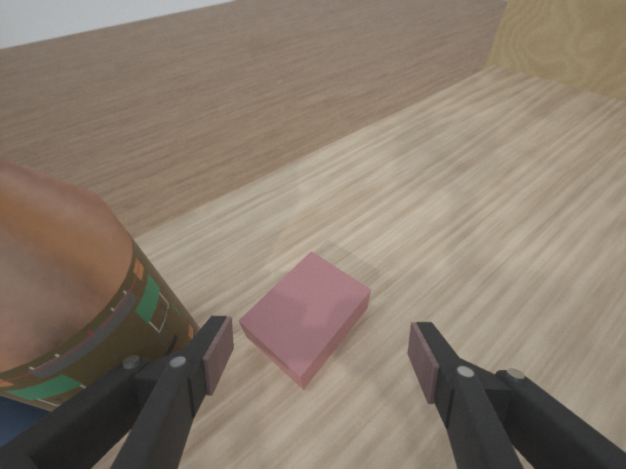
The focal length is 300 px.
<question>Give the along-axis distance from the fingertip plane to the block.</question>
<answer>0.018 m</answer>
<question>Which way should the end effector shift to line up with the bottle, left or right?</question>
<answer>Left</answer>
<question>Exercise: find the lateral displacement from the fingertips to the block.</question>
<answer>Left 0.007 m</answer>
